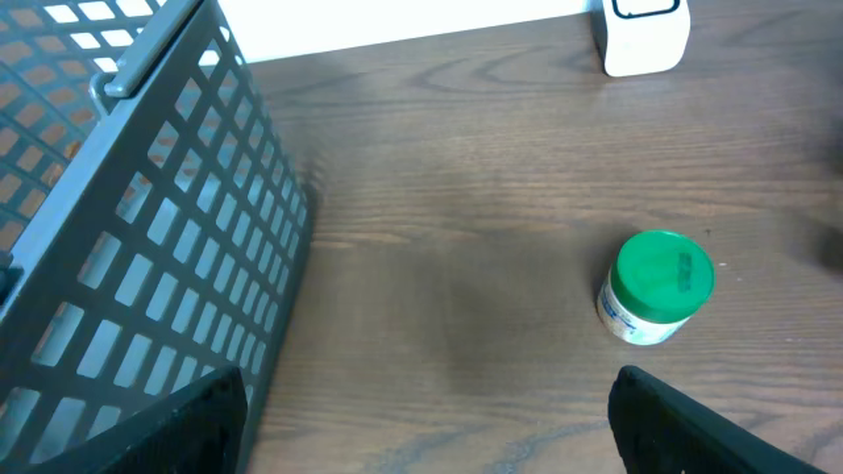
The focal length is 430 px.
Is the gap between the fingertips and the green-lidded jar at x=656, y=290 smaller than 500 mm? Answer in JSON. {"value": true}
